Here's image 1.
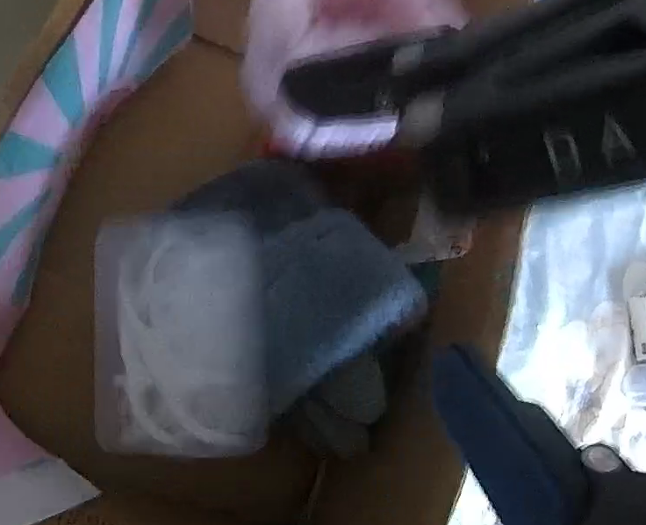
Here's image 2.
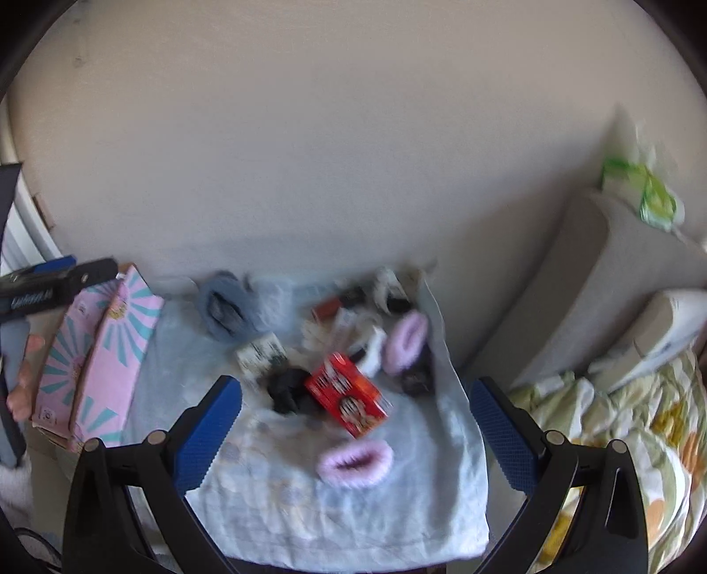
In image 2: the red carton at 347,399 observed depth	26.1 cm
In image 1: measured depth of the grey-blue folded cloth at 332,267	18.9 cm
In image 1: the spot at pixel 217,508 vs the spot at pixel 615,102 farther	the spot at pixel 217,508
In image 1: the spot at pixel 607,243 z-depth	37.4 cm
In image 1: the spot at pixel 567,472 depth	7.8 cm
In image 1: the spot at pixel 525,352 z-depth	32.2 cm
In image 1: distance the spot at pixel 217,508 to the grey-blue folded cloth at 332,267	12.9 cm
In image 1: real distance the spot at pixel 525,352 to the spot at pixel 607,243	12.5 cm
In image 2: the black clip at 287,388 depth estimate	28.0 cm
